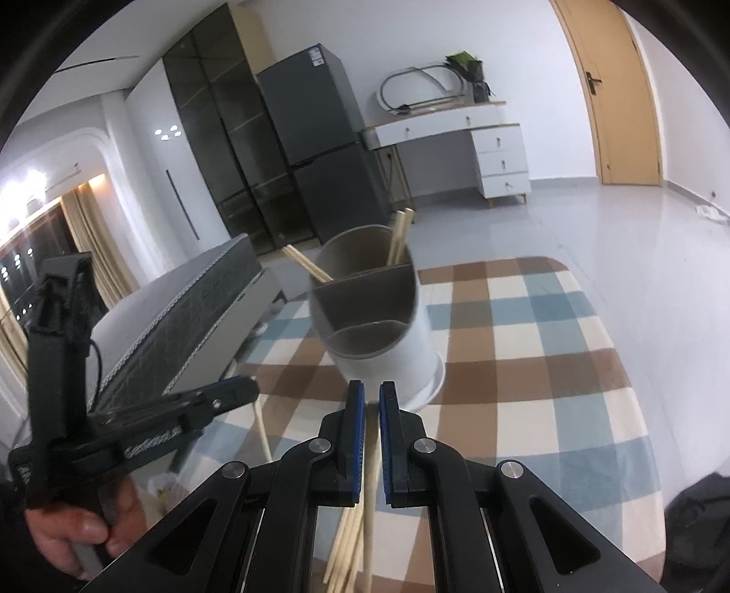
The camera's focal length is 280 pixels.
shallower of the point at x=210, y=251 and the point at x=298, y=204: the point at x=210, y=251
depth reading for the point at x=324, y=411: 33.5 cm
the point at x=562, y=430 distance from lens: 21.2 cm
